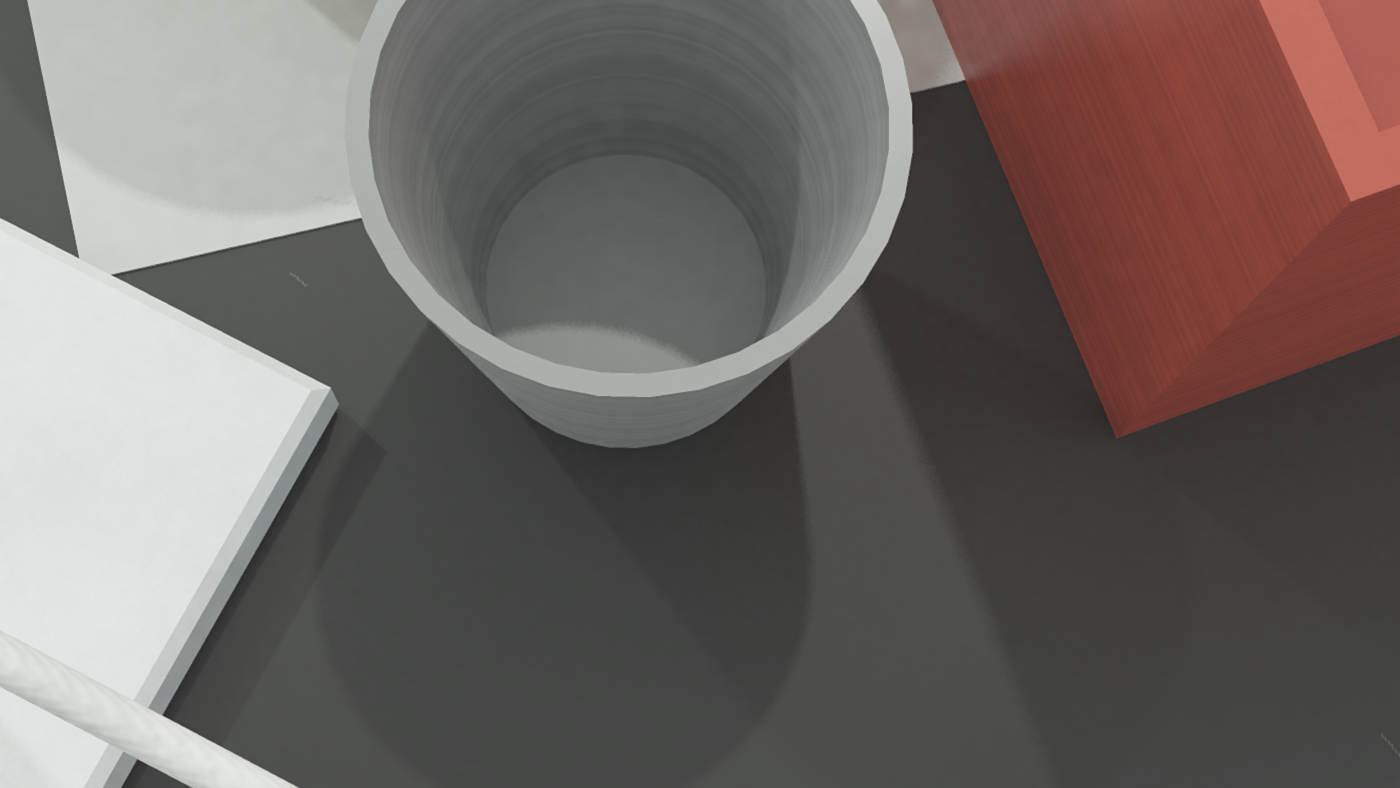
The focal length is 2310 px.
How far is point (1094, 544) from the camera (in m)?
0.36
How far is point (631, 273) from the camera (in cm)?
36.7
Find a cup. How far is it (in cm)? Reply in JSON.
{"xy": [628, 190], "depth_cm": 37.1}
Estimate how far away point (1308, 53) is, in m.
0.26
